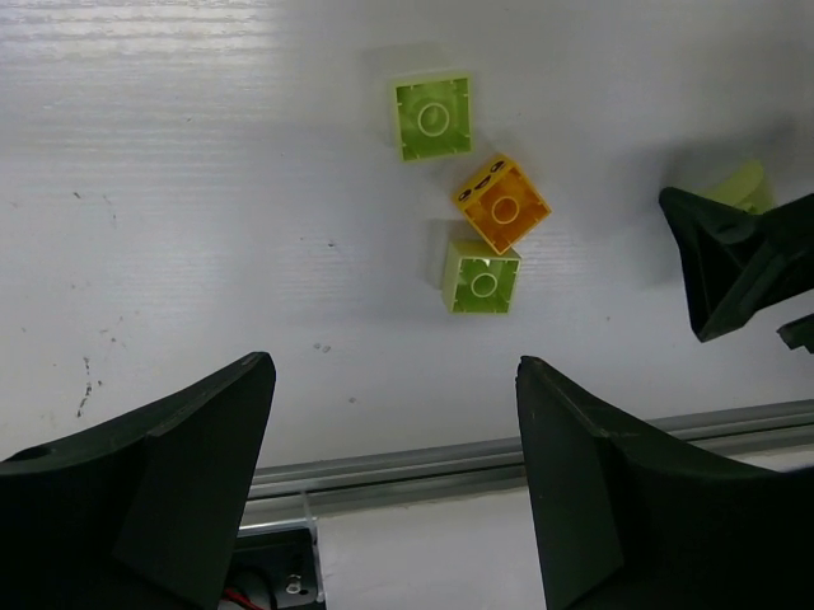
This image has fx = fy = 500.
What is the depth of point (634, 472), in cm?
6.5
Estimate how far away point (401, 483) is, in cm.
33.0
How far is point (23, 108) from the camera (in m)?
0.192
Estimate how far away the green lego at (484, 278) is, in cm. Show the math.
True span ≈ 3.4 cm
Opposite edges: (444, 274), (514, 281)
Span in pixels = √((514 - 444)² + (281 - 274)²) = 70 px
Distance = focal length × true span / span in pixels = 500 × 3.4 / 70 = 24.3 cm
